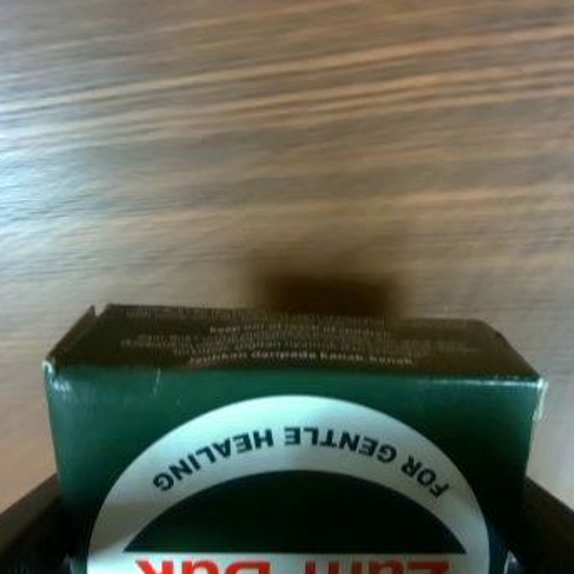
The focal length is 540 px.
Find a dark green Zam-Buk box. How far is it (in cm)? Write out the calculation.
Position in the image: (292, 448)
Endpoints: (54, 443), (529, 443)
Size in the image = 529 - 54 = 475 px
Real size ≈ 6.2 cm
Distance = focal length × real size / size in the image = 540 × 6.2 / 475 = 7.0 cm
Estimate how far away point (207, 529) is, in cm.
7.3
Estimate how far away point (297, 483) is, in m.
0.071
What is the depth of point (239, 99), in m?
0.101
